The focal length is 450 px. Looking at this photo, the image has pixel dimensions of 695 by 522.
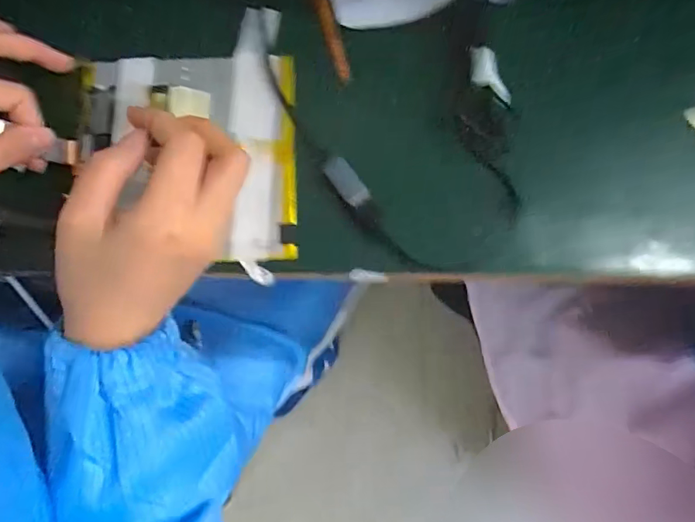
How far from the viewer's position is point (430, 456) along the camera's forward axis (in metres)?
0.999

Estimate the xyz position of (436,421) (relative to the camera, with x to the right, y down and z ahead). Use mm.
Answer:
(201, 361, 1016)

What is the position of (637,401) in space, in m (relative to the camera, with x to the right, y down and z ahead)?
(0.553, 0.267, 0.861)

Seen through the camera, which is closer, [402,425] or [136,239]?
[136,239]

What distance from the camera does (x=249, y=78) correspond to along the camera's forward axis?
28.3 centimetres

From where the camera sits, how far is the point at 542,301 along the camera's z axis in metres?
0.504

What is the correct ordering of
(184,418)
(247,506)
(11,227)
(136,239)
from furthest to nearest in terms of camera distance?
1. (247,506)
2. (11,227)
3. (184,418)
4. (136,239)

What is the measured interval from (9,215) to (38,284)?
0.042m

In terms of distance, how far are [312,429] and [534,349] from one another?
0.681 m

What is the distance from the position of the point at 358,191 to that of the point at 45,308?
0.657 ft

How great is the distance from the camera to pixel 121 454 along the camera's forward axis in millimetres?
206

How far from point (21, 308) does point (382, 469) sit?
895 mm

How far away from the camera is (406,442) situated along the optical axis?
101.8 cm

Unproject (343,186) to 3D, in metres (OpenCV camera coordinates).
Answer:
(-0.002, -0.042, 0.256)

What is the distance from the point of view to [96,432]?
0.204 meters

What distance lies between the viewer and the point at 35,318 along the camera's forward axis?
26.9 centimetres

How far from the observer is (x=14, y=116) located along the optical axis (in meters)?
0.239

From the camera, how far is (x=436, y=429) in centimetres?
101.3

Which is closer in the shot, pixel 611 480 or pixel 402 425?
pixel 611 480

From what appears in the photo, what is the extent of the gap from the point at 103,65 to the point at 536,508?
1.025 metres

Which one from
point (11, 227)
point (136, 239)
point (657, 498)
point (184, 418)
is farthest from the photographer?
point (657, 498)

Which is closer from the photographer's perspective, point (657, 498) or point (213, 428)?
point (213, 428)

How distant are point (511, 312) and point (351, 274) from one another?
0.337 meters
